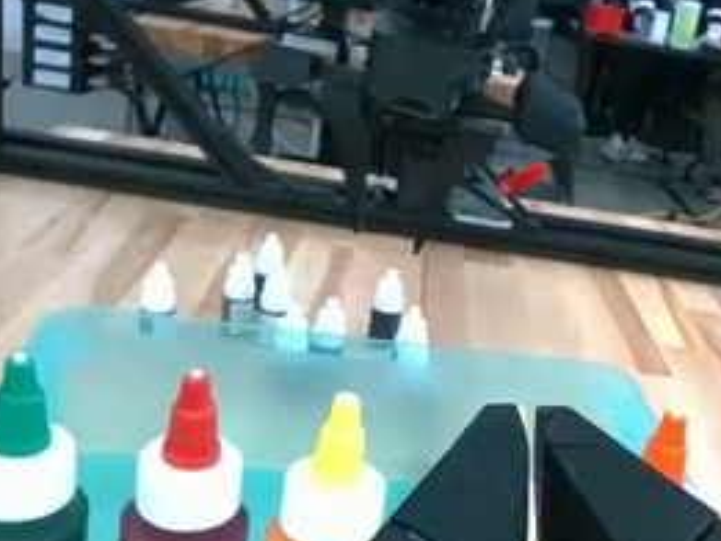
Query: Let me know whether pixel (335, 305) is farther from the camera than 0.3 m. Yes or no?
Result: yes
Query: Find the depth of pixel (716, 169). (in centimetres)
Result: approx. 426.5 cm
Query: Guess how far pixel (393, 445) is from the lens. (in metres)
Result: approx. 0.405 m
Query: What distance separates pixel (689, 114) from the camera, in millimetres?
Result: approx. 4248 mm
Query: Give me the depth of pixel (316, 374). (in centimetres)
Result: approx. 39.1 cm
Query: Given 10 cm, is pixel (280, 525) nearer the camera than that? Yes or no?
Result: no
